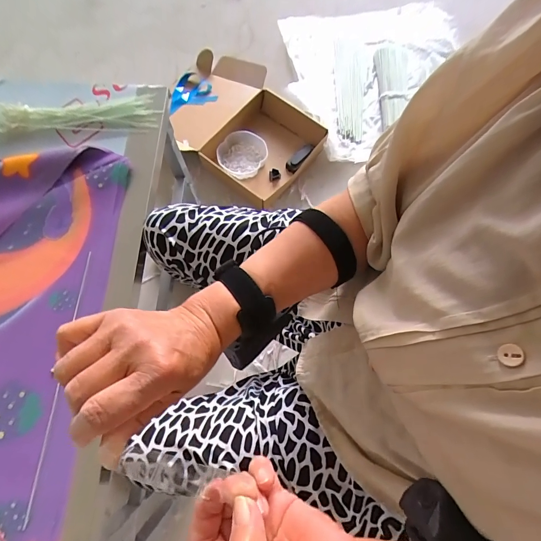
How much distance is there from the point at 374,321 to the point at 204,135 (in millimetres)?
1185

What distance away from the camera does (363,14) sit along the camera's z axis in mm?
1382

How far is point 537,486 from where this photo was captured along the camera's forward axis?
163mm

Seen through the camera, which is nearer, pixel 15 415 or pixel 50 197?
pixel 15 415

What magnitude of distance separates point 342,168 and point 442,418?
0.965 m

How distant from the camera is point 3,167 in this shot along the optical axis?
530mm

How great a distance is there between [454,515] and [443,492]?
0.043ft

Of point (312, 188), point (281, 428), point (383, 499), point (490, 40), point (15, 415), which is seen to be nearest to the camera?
point (490, 40)

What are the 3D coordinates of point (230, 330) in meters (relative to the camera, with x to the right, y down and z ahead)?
(-0.034, 0.050, 0.278)

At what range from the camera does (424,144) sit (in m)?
0.241

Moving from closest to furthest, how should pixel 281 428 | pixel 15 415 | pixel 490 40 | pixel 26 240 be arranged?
pixel 490 40, pixel 281 428, pixel 15 415, pixel 26 240

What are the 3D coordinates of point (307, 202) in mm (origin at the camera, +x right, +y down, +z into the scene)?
(116, -214, 1047)

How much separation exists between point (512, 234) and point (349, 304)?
0.612 feet

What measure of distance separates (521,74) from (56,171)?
605mm

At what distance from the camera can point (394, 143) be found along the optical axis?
250 millimetres

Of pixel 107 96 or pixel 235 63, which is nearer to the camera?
pixel 107 96

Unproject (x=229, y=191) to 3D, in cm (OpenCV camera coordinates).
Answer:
(-13.8, -26.4, 110.4)

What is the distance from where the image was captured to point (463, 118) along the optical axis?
0.707ft

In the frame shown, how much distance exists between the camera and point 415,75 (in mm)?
1162

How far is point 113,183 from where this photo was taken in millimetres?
534

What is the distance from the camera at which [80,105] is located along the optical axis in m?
0.581

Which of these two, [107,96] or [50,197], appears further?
[107,96]

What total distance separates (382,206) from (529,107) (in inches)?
4.54
